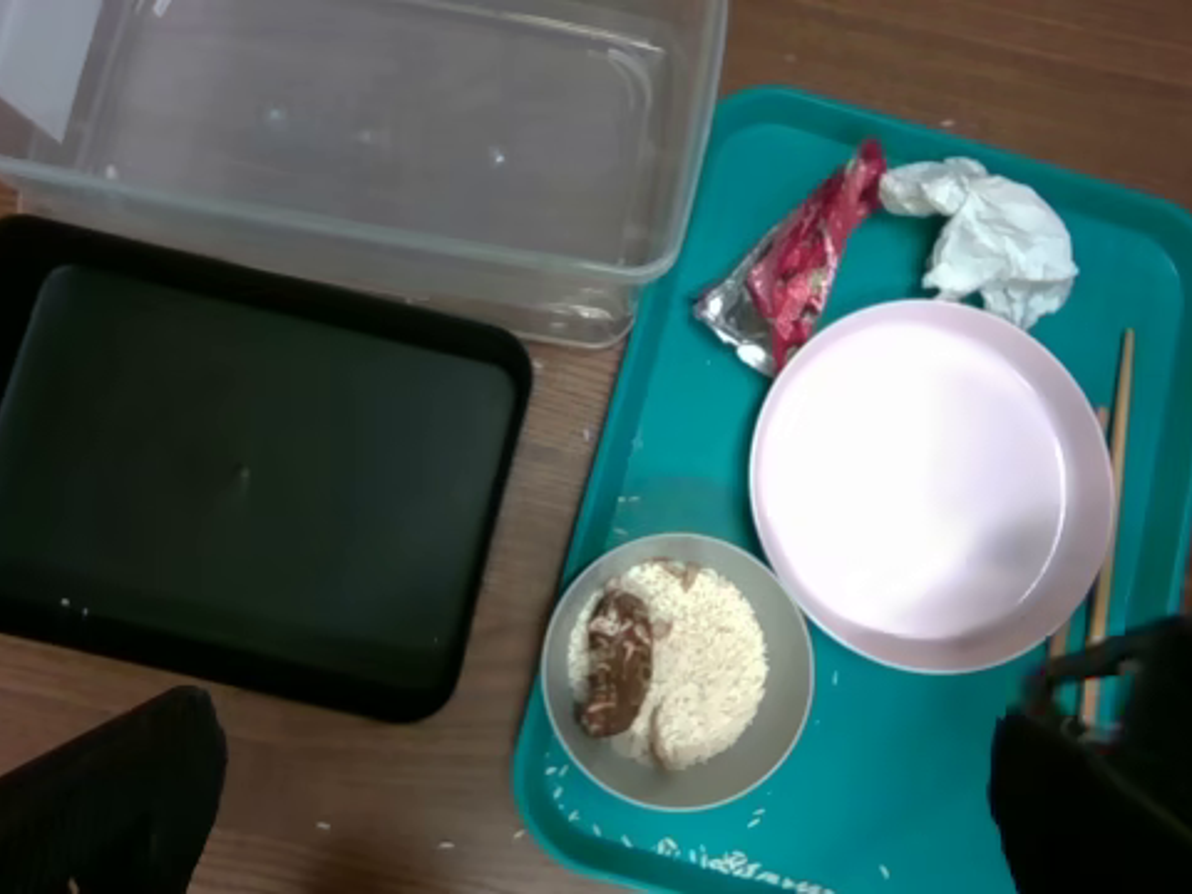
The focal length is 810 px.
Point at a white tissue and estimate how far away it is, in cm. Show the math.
Location: (1002, 249)
Edges: (880, 191), (1071, 286)
Apparent size = √((1071 - 880)² + (286 - 191)²) = 213 px
Real size ≈ 10.7 cm
Distance from the camera = focal length · real size / apparent size = 810 · 10.7 / 213 = 40.7 cm
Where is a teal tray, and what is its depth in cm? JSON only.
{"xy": [870, 808], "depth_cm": 39.3}
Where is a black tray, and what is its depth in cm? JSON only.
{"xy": [192, 487], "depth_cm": 39.4}
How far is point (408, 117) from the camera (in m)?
0.428
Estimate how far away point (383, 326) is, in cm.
40.3
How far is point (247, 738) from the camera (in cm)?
38.1
